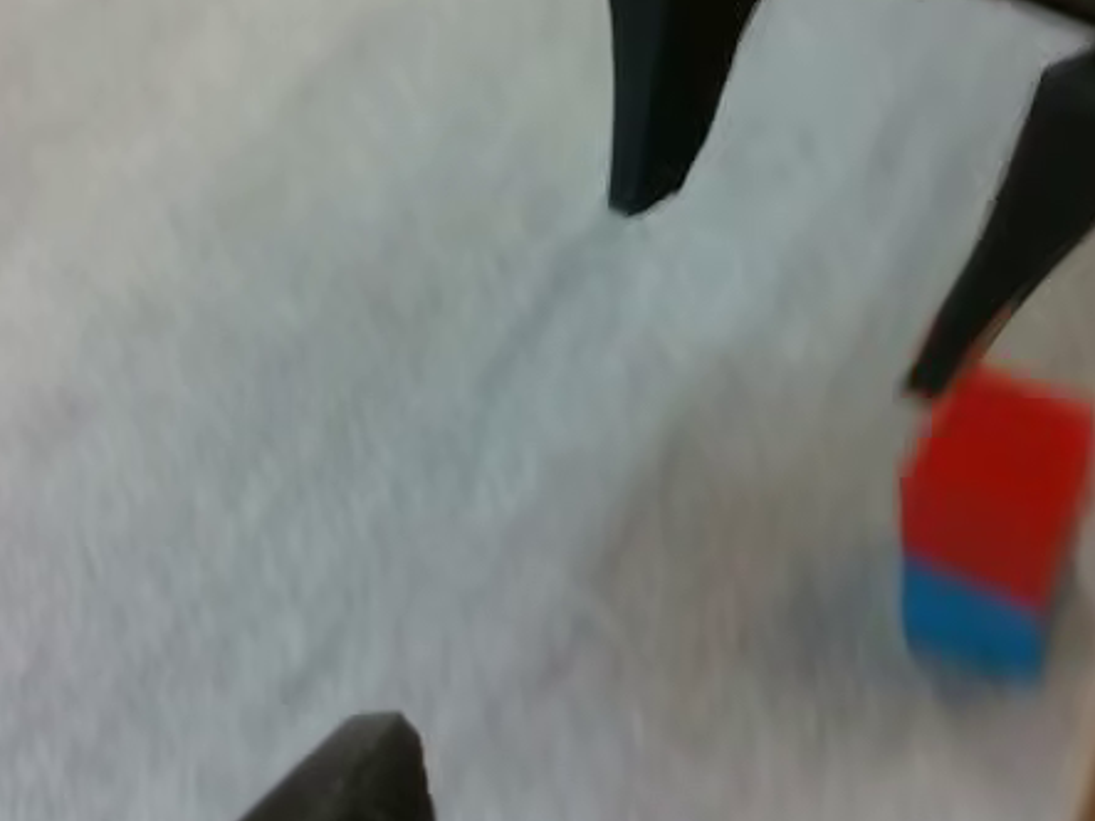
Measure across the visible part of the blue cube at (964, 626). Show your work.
True size ≈ 3.8 cm
Opposite edges: (904, 601), (1041, 659)
Apparent size = √((1041 - 904)² + (659 - 601)²) = 149 px
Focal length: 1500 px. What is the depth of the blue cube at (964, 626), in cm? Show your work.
Distance = focal length · true size / apparent size = 1500 · 3.8 / 149 = 38.3 cm
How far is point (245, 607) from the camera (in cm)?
44.6
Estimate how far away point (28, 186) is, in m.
0.564
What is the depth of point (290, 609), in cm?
44.4
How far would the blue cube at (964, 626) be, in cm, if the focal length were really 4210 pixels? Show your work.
Distance = focal length · true size / apparent size = 4210 · 3.8 / 149 = 107.4 cm
